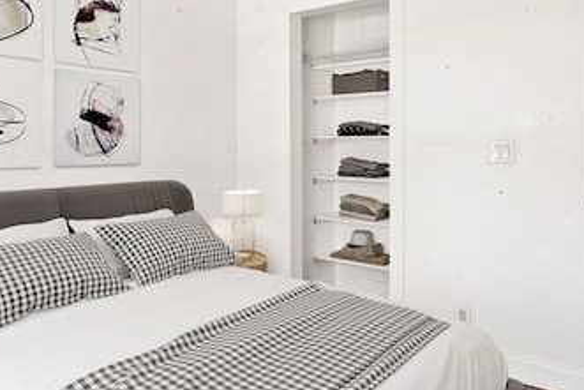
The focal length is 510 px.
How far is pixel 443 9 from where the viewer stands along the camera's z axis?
2.89 metres

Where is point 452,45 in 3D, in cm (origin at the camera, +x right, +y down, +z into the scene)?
(92, -87, 289)

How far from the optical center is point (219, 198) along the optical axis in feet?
12.5

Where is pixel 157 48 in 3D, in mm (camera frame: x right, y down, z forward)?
(-883, -968, 3264)

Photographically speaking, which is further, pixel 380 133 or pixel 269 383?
pixel 380 133

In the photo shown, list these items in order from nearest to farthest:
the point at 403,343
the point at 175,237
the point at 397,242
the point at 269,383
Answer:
1. the point at 269,383
2. the point at 403,343
3. the point at 175,237
4. the point at 397,242

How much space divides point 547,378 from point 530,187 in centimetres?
98

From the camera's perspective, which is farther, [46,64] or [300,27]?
[300,27]

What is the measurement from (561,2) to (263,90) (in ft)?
6.57

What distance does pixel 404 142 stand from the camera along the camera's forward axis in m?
3.11

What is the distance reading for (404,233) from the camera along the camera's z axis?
3161 mm

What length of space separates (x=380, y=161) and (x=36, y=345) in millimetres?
2592

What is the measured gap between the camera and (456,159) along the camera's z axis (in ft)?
9.63

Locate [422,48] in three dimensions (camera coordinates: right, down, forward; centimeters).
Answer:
(78, -88, 300)

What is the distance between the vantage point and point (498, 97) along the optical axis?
2.77m

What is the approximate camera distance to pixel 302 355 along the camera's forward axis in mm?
1652

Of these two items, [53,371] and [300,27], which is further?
[300,27]

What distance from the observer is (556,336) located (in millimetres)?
2707

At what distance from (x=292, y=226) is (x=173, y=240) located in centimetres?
125

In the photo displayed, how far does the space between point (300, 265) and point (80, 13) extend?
225 centimetres

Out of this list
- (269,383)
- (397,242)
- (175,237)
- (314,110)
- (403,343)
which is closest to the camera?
(269,383)

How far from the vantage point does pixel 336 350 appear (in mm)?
1688

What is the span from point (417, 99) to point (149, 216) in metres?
1.72
